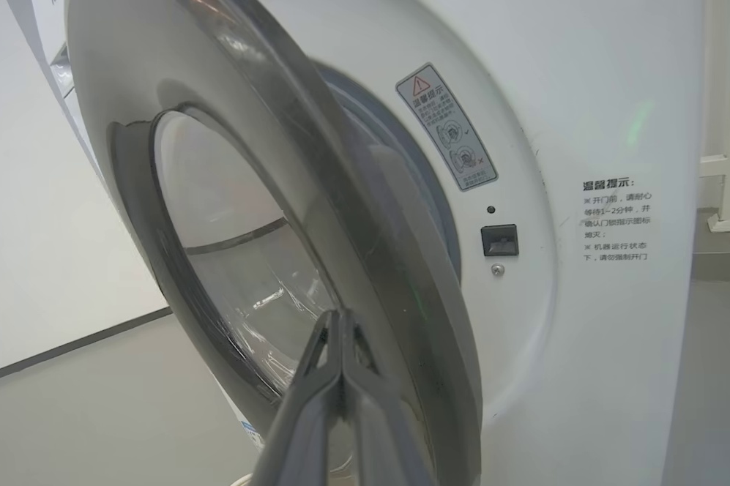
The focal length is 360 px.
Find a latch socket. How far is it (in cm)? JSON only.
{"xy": [498, 240], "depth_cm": 21.9}
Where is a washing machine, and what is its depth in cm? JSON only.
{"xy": [608, 350], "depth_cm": 19.5}
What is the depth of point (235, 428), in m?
0.836
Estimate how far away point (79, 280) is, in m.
1.595
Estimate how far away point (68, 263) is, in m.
1.561
